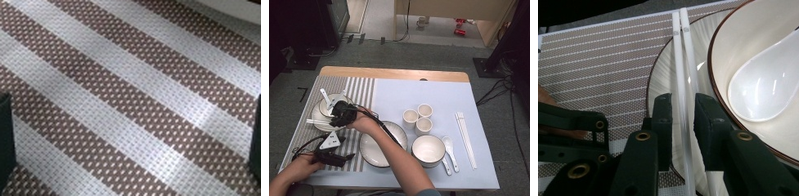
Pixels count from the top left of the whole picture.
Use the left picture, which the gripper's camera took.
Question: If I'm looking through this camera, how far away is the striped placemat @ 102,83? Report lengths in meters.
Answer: Estimated at 0.114 meters.

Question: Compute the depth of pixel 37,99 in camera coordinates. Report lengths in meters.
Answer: About 0.109 meters.

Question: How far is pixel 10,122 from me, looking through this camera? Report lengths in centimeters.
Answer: Roughly 8.4 centimeters.

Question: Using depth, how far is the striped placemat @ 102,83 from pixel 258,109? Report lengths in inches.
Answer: Looks like 2.0 inches.

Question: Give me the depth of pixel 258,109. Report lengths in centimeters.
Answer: Pixel 258,109 sits about 8.8 centimeters away.

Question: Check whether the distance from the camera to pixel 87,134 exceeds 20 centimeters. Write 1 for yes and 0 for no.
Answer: 0

